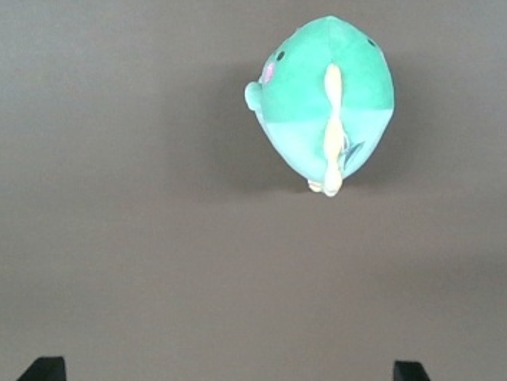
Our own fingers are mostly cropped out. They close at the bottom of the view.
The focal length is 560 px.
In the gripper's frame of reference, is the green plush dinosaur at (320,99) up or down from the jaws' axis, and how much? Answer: Up by 8 centimetres.
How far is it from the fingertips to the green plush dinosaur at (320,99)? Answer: 26 centimetres.
